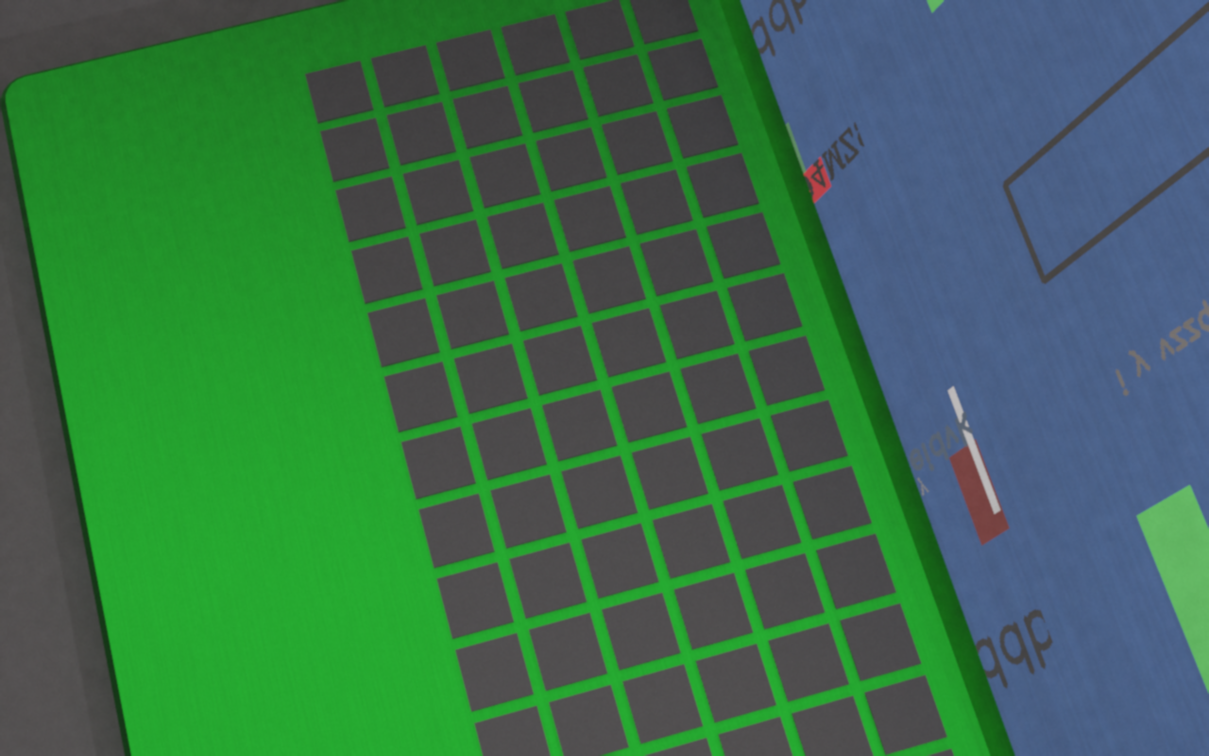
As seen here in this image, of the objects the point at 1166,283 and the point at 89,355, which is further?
the point at 89,355

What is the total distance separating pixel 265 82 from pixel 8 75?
7.8cm

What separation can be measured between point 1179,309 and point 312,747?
0.749ft

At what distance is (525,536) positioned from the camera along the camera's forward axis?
472 millimetres

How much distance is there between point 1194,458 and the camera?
0.390 metres

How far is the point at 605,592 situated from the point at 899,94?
0.146m

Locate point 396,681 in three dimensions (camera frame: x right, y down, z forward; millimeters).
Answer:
(-52, 75, 459)

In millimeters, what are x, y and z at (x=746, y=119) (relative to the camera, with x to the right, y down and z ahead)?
(40, -72, 517)

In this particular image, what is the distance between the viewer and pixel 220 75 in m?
0.521

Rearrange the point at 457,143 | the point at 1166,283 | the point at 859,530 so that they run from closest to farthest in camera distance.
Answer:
the point at 1166,283, the point at 859,530, the point at 457,143

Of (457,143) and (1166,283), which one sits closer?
(1166,283)

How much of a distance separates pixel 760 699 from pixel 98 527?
0.174m

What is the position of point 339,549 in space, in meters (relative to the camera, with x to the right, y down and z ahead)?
(-0.068, 0.044, 0.471)

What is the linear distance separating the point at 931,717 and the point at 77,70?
293mm

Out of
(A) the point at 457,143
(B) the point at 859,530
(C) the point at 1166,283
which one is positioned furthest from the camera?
(A) the point at 457,143

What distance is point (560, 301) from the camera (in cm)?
49.5

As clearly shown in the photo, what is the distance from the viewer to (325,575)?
0.468 metres

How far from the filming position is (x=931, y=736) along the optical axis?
454mm

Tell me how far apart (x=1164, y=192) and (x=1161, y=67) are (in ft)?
0.086

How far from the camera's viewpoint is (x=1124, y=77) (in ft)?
1.309

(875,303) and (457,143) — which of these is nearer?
(875,303)

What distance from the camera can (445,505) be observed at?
474 mm

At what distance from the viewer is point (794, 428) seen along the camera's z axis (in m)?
0.483
